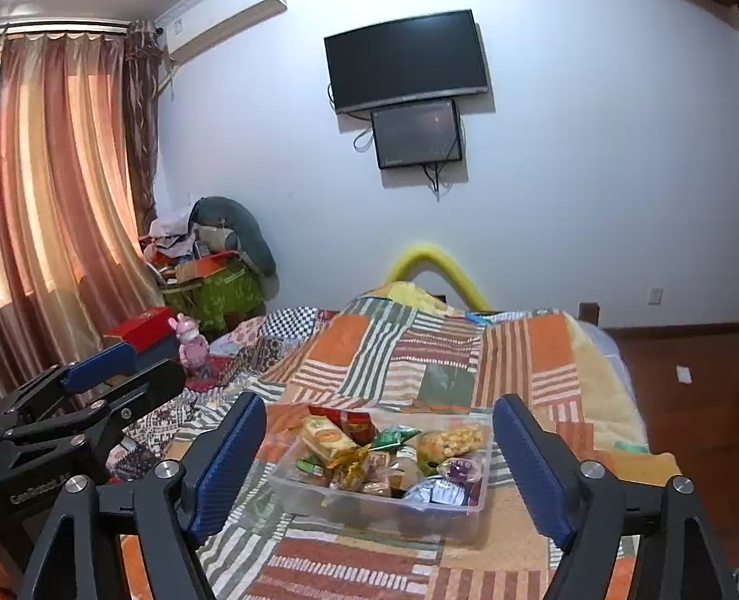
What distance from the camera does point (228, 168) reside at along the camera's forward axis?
186.3 cm

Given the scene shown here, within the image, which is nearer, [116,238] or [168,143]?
[116,238]

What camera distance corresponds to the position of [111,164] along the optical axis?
5.015ft

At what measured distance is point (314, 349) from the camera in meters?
0.884

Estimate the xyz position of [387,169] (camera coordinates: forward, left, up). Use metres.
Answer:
(1.610, -0.086, 0.635)

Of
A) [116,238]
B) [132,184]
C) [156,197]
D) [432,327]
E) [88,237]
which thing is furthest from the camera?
[156,197]

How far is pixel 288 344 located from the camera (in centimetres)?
122.1

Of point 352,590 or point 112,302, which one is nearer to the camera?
point 352,590

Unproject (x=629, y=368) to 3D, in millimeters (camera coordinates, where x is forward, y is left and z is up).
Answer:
(1308, -1244, -318)

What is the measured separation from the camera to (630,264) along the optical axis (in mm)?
1391

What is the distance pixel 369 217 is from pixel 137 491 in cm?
173.8

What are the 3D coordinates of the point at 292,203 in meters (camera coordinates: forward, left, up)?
(1.829, 0.420, 0.529)

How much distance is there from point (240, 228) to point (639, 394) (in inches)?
84.69

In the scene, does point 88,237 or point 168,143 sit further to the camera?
point 168,143

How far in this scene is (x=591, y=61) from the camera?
3.553 ft

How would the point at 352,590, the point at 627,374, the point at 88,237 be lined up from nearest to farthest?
the point at 352,590 < the point at 627,374 < the point at 88,237

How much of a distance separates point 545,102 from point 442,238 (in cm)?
85.4

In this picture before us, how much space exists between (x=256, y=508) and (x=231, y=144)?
1958 mm

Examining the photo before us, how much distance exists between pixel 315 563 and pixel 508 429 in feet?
1.144

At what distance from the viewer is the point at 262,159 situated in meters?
1.779

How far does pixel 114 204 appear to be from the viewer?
5.063ft

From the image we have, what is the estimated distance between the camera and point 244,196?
1.896 meters

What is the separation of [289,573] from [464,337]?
701 millimetres
